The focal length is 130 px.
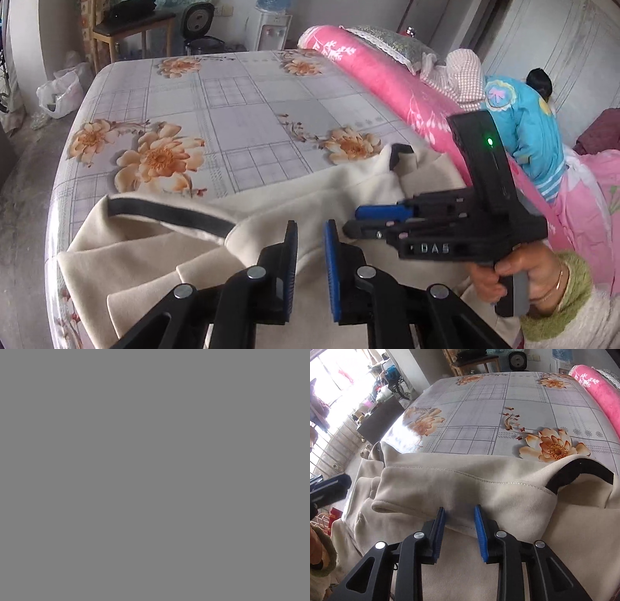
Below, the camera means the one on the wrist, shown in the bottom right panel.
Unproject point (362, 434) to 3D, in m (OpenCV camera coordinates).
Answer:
(-1.097, -0.450, 1.037)

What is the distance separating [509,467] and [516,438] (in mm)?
75

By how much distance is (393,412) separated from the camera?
1133mm

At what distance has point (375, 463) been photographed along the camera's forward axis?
0.221 meters

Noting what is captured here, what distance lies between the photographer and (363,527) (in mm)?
151

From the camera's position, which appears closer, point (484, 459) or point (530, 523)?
point (530, 523)

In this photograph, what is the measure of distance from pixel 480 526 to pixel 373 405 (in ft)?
5.311

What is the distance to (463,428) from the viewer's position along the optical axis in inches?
8.72

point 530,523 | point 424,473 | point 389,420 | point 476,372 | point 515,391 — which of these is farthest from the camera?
point 476,372

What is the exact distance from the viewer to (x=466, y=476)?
0.128 metres

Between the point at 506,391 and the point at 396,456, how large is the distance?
0.283 m

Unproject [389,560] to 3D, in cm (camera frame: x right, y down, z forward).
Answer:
(-4.4, 5.0, 5.5)

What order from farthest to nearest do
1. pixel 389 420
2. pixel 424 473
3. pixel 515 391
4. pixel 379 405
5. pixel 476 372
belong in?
pixel 476 372
pixel 389 420
pixel 379 405
pixel 515 391
pixel 424 473

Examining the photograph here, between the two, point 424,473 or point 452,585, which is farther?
point 424,473

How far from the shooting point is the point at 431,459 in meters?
0.174

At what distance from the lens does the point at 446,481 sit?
0.424 feet

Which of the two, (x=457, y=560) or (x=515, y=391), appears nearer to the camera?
(x=457, y=560)

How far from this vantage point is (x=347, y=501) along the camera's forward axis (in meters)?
0.239

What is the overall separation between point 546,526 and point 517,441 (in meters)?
0.124

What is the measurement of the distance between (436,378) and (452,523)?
177.3 centimetres

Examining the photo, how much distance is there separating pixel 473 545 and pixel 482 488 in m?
0.056

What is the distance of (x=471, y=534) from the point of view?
0.375ft

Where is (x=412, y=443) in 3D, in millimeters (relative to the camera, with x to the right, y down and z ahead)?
(-107, -65, 248)
